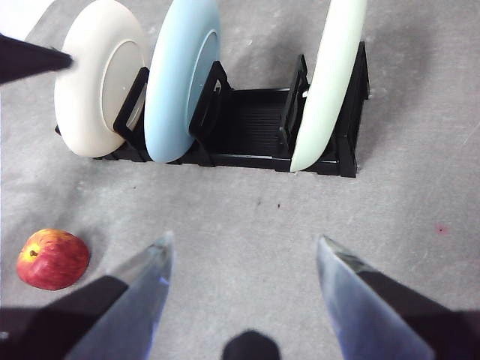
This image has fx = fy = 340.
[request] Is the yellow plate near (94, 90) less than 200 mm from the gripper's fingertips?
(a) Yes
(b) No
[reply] (b)
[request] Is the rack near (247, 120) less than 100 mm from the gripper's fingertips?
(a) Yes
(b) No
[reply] (b)
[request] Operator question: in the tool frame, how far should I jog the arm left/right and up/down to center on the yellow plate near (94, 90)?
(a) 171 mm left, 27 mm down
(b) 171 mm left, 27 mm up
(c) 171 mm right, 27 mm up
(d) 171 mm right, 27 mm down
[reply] (b)
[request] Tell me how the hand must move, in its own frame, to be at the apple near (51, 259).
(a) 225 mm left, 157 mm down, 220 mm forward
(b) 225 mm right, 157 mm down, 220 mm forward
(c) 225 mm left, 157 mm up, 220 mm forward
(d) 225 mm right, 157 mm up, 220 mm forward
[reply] (a)
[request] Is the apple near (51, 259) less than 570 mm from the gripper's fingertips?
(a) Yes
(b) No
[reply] (a)
